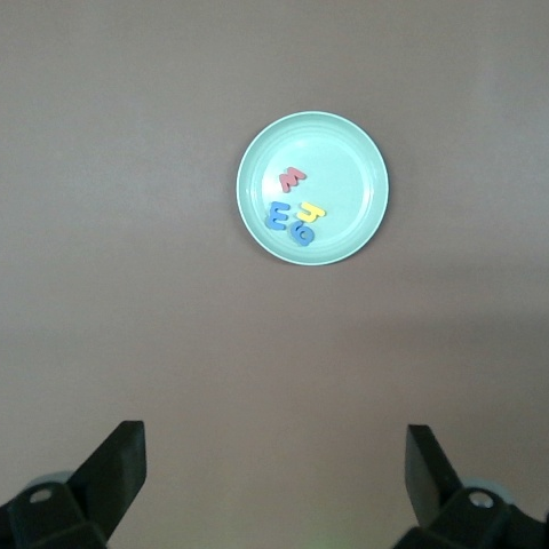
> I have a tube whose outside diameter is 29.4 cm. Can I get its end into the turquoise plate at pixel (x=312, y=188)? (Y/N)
N
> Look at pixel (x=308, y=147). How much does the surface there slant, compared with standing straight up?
Approximately 89 deg
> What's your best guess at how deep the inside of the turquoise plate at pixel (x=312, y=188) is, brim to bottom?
Approximately 2.0 cm
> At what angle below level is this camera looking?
Approximately 81 deg
